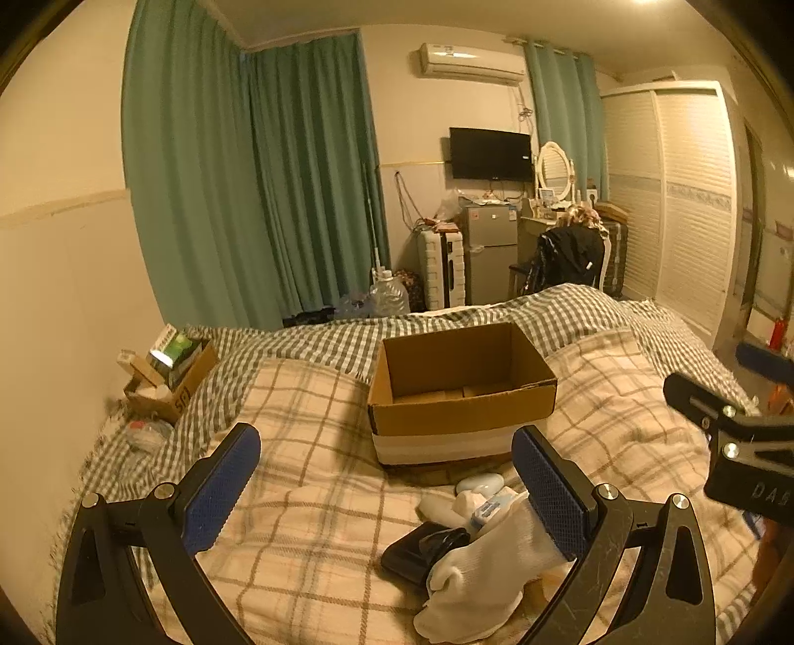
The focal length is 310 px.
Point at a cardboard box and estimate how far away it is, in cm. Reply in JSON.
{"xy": [442, 393], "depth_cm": 49.9}
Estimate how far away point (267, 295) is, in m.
2.031
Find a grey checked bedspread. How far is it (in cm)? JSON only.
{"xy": [558, 316], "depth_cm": 52.4}
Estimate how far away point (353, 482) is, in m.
0.304
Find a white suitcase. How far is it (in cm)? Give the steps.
Pixel: (439, 249)
Endpoints: (421, 271), (464, 267)
Apparent size = √((464 - 421)² + (271 - 267)²) = 43 px
Physical size ≈ 30.0 cm
Distance from the camera = focal length · physical size / apparent size = 310 · 30.0 / 43 = 216.3 cm
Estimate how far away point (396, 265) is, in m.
2.440
